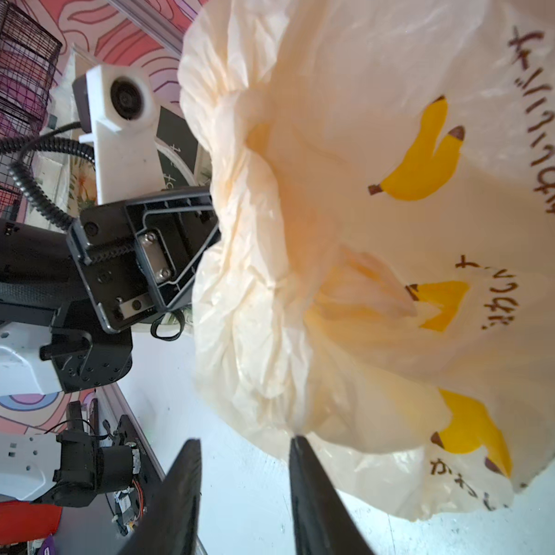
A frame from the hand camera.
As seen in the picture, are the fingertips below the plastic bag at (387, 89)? Yes
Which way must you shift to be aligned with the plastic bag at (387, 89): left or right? Right
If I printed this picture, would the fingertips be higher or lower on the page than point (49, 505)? Higher
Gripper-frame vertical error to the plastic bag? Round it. Up by 9 cm
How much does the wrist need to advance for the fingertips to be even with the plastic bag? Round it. 7 cm
